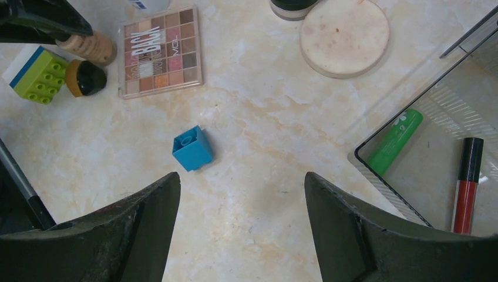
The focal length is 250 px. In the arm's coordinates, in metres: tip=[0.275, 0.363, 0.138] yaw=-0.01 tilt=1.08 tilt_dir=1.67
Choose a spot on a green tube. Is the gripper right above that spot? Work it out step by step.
Green tube: at (407, 123)
Going straight down, the gripper lands at: (267, 185)
Error right in the picture ≈ 0.129 m
Error up in the picture ≈ 0.052 m
Picture right, in the arm's axes = (cos(yaw), sin(yaw)) = (cos(-0.01), sin(-0.01)) = (1.000, -0.010)
Picture up, in the arm's axes = (-sin(yaw), cos(yaw)) = (0.010, 1.000)
Move = error right × picture right + error up × picture up = 0.129 × (1.000, -0.010) + 0.052 × (0.010, 1.000) = (0.130, 0.051) m
Target = tip + move = (0.275, 0.363) + (0.130, 0.051) = (0.405, 0.414) m
Distance to move = √(0.130² + 0.051²) = 0.140 m
Lined up (within 0.02 m)? 0.140 ≥ 0.02, so no
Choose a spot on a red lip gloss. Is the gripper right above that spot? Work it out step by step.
Red lip gloss: at (465, 193)
Going straight down, the gripper lands at: (267, 185)
Error right in the picture ≈ 0.173 m
Error up in the picture ≈ -0.009 m
Picture right, in the arm's axes = (cos(yaw), sin(yaw)) = (cos(-0.01), sin(-0.01)) = (1.000, -0.010)
Picture up, in the arm's axes = (-sin(yaw), cos(yaw)) = (0.010, 1.000)
Move = error right × picture right + error up × picture up = 0.173 × (1.000, -0.010) + (-0.009) × (0.010, 1.000) = (0.173, -0.011) m
Target = tip + move = (0.275, 0.363) + (0.173, -0.011) = (0.448, 0.352) m
Distance to move = √(0.173² + (-0.011)²) = 0.173 m
Lined up (within 0.02 m)? 0.173 ≥ 0.02, so no
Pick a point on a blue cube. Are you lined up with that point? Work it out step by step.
Blue cube: at (192, 152)
Going straight down, the gripper lands at: (267, 185)
Error right in the picture ≈ -0.072 m
Error up in the picture ≈ 0.032 m
Picture right, in the arm's axes = (cos(yaw), sin(yaw)) = (cos(-0.01), sin(-0.01)) = (1.000, -0.010)
Picture up, in the arm's axes = (-sin(yaw), cos(yaw)) = (0.010, 1.000)
Move = error right × picture right + error up × picture up = -0.072 × (1.000, -0.010) + 0.032 × (0.010, 1.000) = (-0.072, 0.033) m
Target = tip + move = (0.275, 0.363) + (-0.072, 0.033) = (0.203, 0.396) m
Distance to move = √((-0.072)² + 0.033²) = 0.079 m
Lined up (within 0.02 m)? 0.079 ≥ 0.02, so no
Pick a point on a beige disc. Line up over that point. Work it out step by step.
Beige disc: at (345, 29)
Going straight down, the gripper lands at: (267, 185)
Error right in the picture ≈ 0.084 m
Error up in the picture ≈ 0.156 m
Picture right, in the arm's axes = (cos(yaw), sin(yaw)) = (cos(-0.01), sin(-0.01)) = (1.000, -0.010)
Picture up, in the arm's axes = (-sin(yaw), cos(yaw)) = (0.010, 1.000)
Move = error right × picture right + error up × picture up = 0.084 × (1.000, -0.010) + 0.156 × (0.010, 1.000) = (0.086, 0.155) m
Target = tip + move = (0.275, 0.363) + (0.086, 0.155) = (0.361, 0.518) m
Distance to move = √(0.086² + 0.155²) = 0.177 m
Already lined up (within 0.02 m)? 0.177 ≥ 0.02, so no
